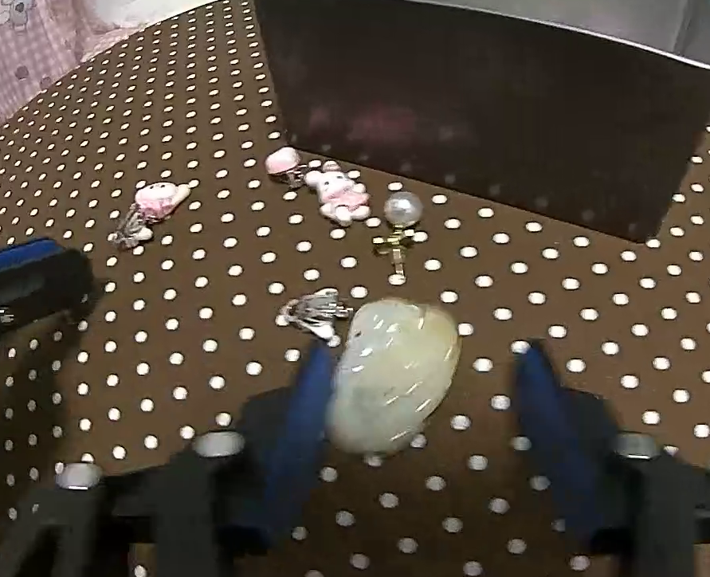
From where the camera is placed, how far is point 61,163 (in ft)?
0.673

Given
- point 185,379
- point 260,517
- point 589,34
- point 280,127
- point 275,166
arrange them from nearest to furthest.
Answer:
point 260,517
point 589,34
point 185,379
point 275,166
point 280,127

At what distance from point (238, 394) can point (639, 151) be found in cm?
13.0

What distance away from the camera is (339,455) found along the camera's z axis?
0.122m

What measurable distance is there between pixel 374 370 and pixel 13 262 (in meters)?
0.123

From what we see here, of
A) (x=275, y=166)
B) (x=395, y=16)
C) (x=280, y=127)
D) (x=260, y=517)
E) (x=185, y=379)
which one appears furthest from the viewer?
(x=280, y=127)

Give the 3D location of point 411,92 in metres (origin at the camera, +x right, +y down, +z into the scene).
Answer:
(0.016, -0.058, 0.137)

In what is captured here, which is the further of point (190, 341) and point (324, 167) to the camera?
point (324, 167)

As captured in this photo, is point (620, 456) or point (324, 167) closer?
point (620, 456)

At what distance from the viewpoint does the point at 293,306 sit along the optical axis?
0.143m

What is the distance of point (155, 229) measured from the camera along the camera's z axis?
172mm

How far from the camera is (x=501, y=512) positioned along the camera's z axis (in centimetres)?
10.7

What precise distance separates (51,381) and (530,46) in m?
0.177

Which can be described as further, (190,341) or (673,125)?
(190,341)

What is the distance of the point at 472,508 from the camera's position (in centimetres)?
10.9

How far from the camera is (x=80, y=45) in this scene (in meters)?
0.898

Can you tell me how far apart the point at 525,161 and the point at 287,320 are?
0.085 meters

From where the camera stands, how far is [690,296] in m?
0.128

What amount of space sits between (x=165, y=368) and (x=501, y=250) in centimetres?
11.0

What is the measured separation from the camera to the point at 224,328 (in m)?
0.146

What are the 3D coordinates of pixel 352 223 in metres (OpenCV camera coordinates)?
(-0.001, -0.021, 0.162)

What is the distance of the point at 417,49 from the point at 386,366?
85 millimetres

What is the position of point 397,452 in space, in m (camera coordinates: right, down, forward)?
(0.010, 0.042, 0.120)
